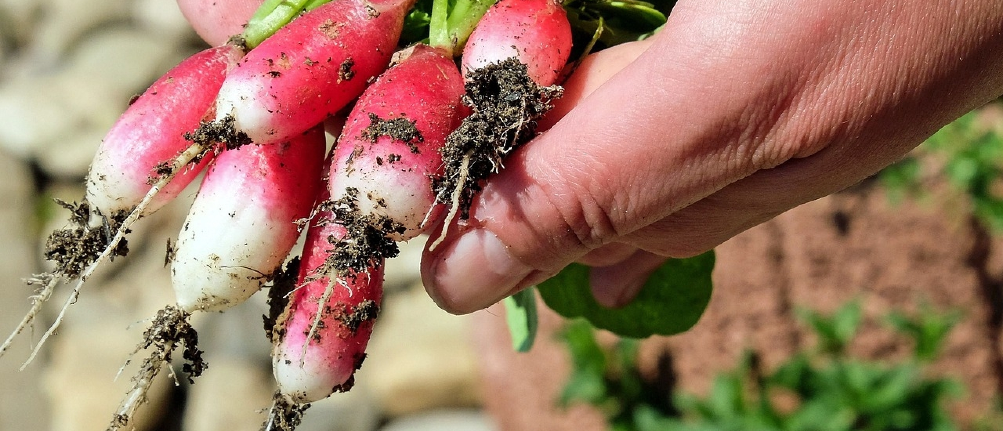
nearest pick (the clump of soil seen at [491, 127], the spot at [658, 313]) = clump of soil seen at [491, 127]
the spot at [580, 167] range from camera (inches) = 9.0
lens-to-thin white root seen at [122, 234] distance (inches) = 10.0
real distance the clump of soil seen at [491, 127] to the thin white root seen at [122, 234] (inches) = 3.2
